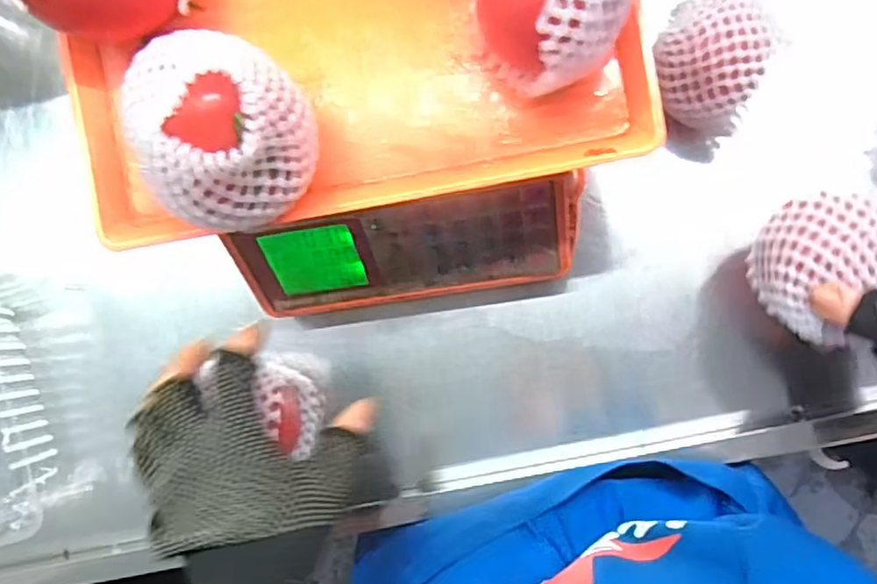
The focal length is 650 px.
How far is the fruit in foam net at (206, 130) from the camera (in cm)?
30.3
